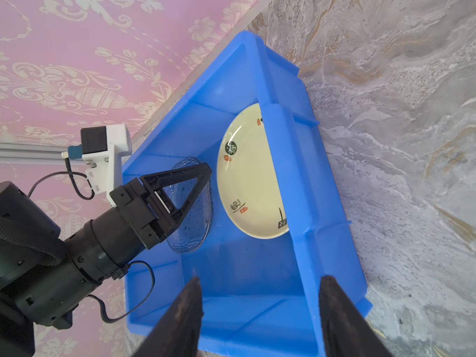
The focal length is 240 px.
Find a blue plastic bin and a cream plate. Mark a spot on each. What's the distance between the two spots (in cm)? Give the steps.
Blue plastic bin: pixel (261, 277), depth ≈ 29.8 cm
Cream plate: pixel (249, 191), depth ≈ 31.3 cm
Difference in the image plane ≈ 10.1 cm
Depth difference = 31.3 − 29.8 = 1.5 cm
Total distance = √(difference in the image plane² + depth difference²) = √(10.1² + 1.5²) = 10.2 cm
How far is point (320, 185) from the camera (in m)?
0.209
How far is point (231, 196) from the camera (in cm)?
32.5
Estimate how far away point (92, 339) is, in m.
0.643
